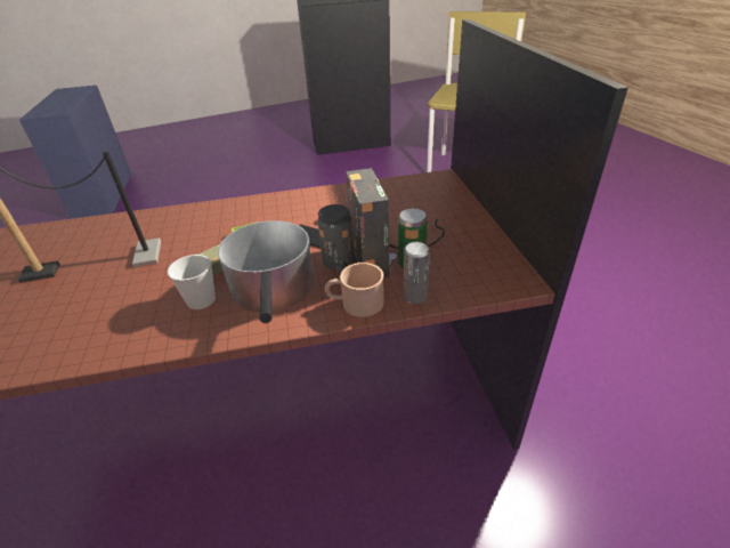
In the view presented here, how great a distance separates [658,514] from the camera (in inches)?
47.54

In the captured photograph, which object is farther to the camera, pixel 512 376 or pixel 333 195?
pixel 333 195

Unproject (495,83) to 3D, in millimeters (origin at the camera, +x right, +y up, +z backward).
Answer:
(324, 471, -1122)

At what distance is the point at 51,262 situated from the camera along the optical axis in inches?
45.74

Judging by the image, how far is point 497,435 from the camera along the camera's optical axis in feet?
4.628

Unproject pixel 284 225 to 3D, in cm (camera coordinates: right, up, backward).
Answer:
(-19.2, 11.6, -107.9)

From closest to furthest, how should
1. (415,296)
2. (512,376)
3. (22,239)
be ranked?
1. (415,296)
2. (22,239)
3. (512,376)

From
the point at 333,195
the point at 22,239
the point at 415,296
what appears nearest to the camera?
the point at 415,296

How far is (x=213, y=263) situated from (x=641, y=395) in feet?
4.638

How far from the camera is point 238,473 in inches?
53.19

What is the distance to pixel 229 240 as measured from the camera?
1.042 m

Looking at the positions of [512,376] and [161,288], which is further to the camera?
[512,376]

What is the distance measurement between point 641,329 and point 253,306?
4.953ft

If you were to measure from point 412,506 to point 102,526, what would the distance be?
857 millimetres

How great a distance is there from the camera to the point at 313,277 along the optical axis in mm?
1067

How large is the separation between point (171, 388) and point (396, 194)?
104.4 centimetres

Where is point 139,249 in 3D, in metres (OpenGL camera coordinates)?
(-0.592, 0.064, -1.190)

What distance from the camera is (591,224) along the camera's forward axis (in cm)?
232.6

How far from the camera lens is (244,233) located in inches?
42.20

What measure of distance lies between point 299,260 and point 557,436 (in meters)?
1.004

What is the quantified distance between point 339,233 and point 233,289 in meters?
0.266

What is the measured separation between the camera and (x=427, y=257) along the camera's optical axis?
923 millimetres
